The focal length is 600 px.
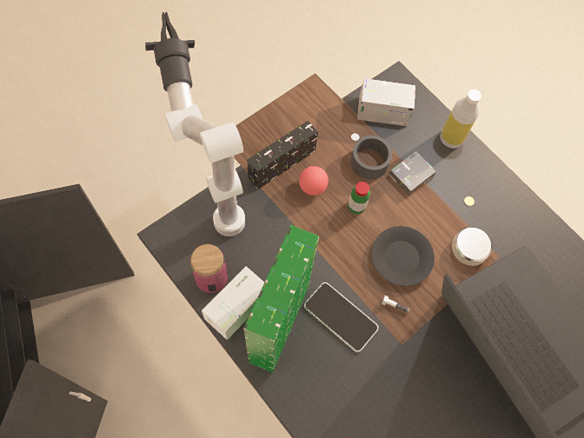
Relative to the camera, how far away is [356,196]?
1.331 metres

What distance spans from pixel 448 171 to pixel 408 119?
0.162 meters

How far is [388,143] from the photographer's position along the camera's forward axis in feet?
4.660

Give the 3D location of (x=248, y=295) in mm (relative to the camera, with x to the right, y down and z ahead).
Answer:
(-87, 156, 1236)

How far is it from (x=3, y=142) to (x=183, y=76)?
1.695 m

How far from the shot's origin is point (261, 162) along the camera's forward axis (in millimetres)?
1338

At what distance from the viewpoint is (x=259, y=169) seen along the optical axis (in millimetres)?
1330

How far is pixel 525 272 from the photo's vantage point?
1.341 metres

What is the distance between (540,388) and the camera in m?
1.237

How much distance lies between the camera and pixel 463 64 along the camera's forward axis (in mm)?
2740

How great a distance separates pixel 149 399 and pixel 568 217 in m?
1.777

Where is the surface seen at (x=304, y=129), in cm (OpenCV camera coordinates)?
(2.9, -20.3, 137.6)

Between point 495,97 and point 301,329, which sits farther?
point 495,97

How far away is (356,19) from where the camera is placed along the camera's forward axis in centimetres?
281.9

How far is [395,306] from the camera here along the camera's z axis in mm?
1297

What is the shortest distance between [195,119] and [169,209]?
1384 millimetres

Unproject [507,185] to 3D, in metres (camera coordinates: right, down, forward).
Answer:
(0.523, -0.081, 1.443)

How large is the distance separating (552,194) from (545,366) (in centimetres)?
141.3

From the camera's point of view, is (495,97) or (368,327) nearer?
(368,327)

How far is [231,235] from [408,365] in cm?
47.5
